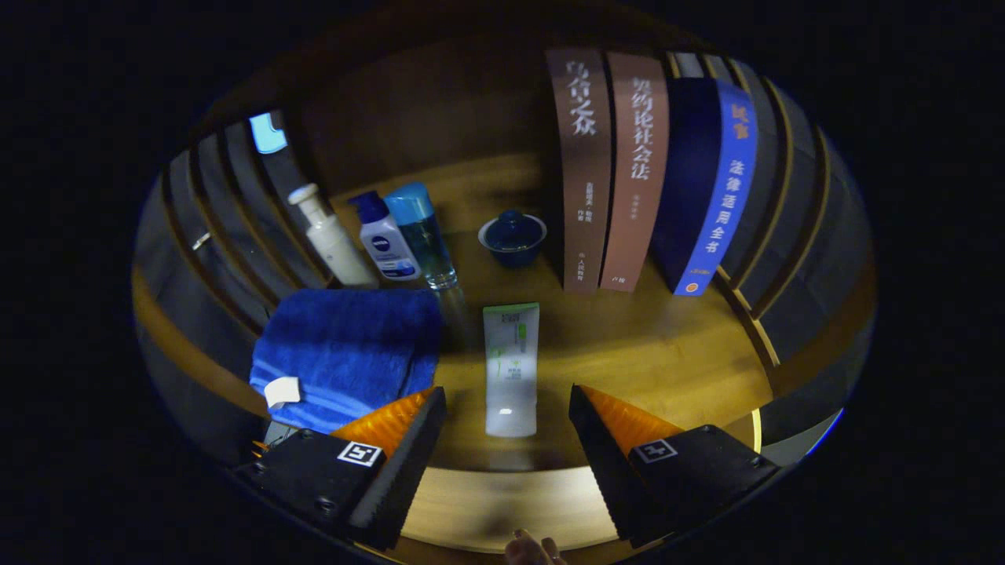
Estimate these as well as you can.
If a laser pointer held at the white squeeze tube put its dot on the white pump bottle at x=330, y=239, in which direction across the image was it shining, right or left? left
From the middle of the image, which direction, left or right, should a sideways sweep go so that it meets the folded blue towel at x=345, y=353 on its way to the border? left
For someone standing opposite the camera and facing it, is the white squeeze tube to their left or right of the white pump bottle at x=330, y=239? left
If this picture were rotated 90 degrees counterclockwise, which of the light blue cap at x=410, y=203 or the white squeeze tube would be further left? the light blue cap
